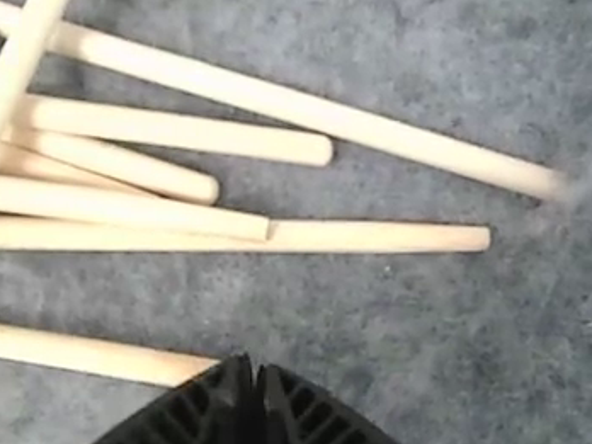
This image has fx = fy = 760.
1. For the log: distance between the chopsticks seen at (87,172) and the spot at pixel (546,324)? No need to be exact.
9 cm
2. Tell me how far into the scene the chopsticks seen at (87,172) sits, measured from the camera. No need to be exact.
14 cm
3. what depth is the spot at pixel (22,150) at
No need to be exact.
13 cm
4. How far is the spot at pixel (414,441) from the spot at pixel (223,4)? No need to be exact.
9 cm
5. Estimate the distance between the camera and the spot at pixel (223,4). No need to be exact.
14 cm
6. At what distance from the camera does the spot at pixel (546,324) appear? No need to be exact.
14 cm
